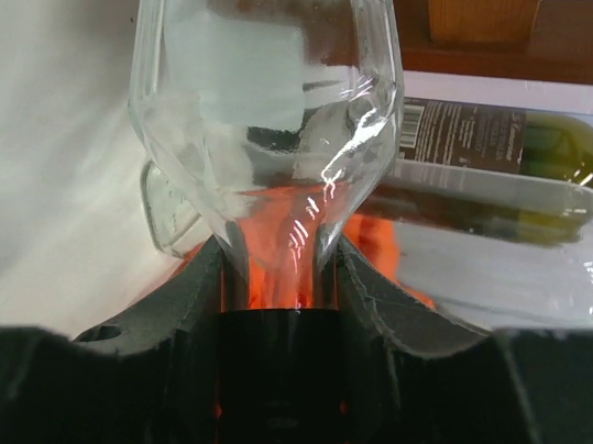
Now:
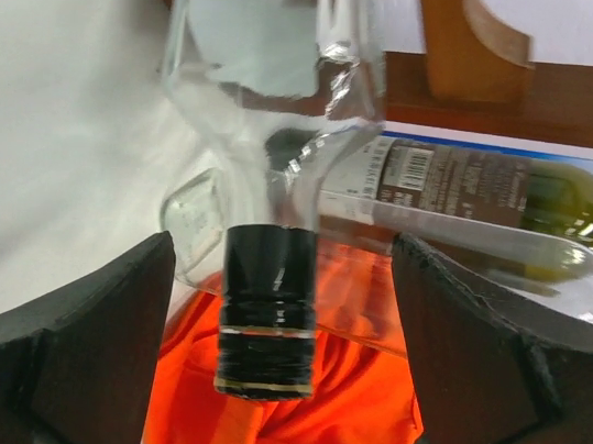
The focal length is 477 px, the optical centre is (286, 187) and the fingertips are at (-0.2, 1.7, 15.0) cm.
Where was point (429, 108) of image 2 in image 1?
[426, 51]
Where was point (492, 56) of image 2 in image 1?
out of view
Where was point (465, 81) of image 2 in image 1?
[469, 19]
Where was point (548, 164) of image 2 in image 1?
[544, 115]
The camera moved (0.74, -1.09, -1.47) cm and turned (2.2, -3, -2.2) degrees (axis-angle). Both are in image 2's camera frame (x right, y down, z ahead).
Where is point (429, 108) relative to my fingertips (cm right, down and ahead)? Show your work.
Match in image 1: (426, 51)
Lens distortion: small
Corrected for the turn = (426, 51) rotated by (-2.2, 3, 2.2) degrees = (457, 74)
Disparity in y = 74 - 108 = -34 px
Pixels from centre = 74 - 187 = -113 px
Depth = (focal length * move down - pixels from centre * move ahead) / disparity = (477 * (-1.09) - (-113) * (-1.47)) / (-34) = (-519.93 - 166.11) / (-34) = -686.04 / (-34) = 20.2 cm
Right of the camera = (x - centre x) * depth / focal length = (429 - 286) * 20.2 / 477 = 6.1 cm
Down from the camera = (y - centre y) * depth / focal length = (108 - 187) * 20.2 / 477 = -3.3 cm
Offset = (right, down, depth) - fingertips = (6.1, -3.3, 20.2) - (-0.2, 1.7, 15.0) = (6.3, -5.0, 5.2) cm
Is that point where the fingertips would close? no
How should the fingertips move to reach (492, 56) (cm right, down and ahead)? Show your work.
Match in image 1: out of view, so can't triangulate
Estimated depth: about 17.0 cm
Right of the camera = (x - centre x) * depth / focal length = (492 - 286) * 17.0 / 477 = 7.3 cm
Down from the camera = (y - centre y) * depth / focal length = (56 - 187) * 17.0 / 477 = -4.7 cm
Offset = (right, down, depth) - fingertips = (7.3, -4.7, 17.0) - (-0.2, 1.7, 15.0) = (7.5, -6.4, 2.0) cm
Is that point where the fingertips would close? no
